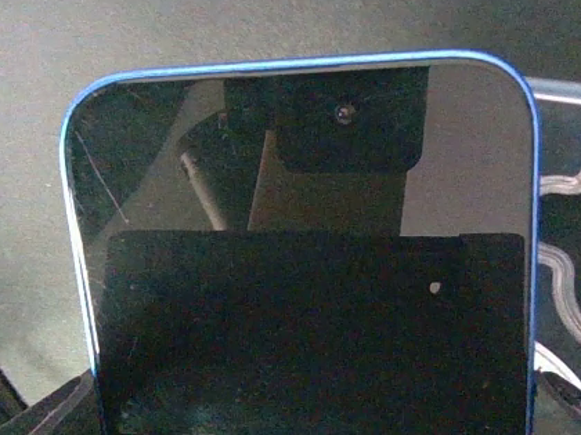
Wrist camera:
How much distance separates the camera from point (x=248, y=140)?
~8.2 cm
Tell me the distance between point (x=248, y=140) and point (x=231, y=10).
~7.4 cm
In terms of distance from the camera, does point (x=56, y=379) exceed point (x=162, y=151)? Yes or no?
Yes
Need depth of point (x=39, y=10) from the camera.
~19.2 cm
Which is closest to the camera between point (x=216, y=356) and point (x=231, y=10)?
Point (x=216, y=356)
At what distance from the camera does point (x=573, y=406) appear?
~7.7 cm
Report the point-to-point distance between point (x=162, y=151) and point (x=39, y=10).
~14.4 cm
